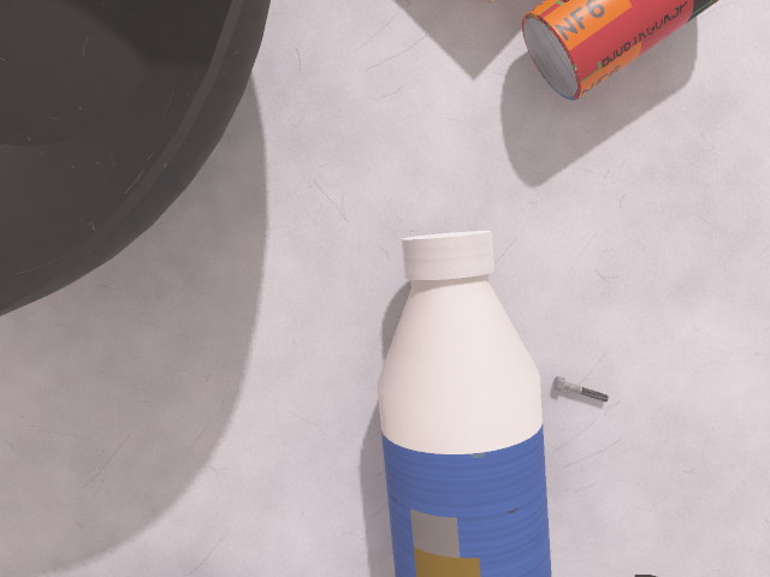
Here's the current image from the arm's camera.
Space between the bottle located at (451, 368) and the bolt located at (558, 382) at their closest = 2 centimetres
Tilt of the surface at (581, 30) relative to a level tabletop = 1°
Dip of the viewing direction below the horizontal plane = 82°
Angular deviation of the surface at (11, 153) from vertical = 55°
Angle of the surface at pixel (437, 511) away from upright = 66°
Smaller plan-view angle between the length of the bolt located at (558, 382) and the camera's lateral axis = 18°
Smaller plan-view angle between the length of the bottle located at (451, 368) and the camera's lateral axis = 85°
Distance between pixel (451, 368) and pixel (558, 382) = 7 centimetres
